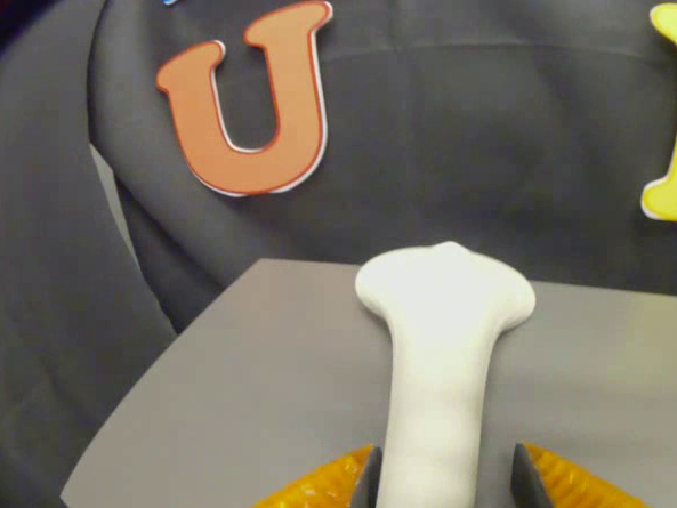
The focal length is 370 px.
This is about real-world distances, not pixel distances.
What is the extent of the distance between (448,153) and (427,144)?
22mm

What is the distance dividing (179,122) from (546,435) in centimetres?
52.4

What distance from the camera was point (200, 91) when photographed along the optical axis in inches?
15.54

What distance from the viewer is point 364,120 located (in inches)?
13.69

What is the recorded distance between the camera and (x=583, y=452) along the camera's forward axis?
8.9cm

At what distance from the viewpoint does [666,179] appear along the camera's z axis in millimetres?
248

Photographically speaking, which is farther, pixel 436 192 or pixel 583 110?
pixel 436 192

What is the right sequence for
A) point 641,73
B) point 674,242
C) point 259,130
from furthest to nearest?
1. point 259,130
2. point 674,242
3. point 641,73

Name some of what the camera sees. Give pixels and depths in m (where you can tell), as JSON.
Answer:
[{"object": "booth", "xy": [489, 142], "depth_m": 0.311}, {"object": "steamer", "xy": [432, 438]}]

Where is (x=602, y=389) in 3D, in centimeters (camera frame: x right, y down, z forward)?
(10.3, 6.2, 11.0)

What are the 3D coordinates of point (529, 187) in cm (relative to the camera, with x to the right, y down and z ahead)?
(17.8, -8.0, 31.8)

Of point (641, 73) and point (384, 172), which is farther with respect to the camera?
point (384, 172)

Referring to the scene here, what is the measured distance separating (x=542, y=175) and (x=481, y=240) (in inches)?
4.22

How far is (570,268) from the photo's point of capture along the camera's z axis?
0.348 m

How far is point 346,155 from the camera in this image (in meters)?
0.375

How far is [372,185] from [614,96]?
10.37 inches

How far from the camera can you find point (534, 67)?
25.6 cm

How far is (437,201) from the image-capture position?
36.8cm
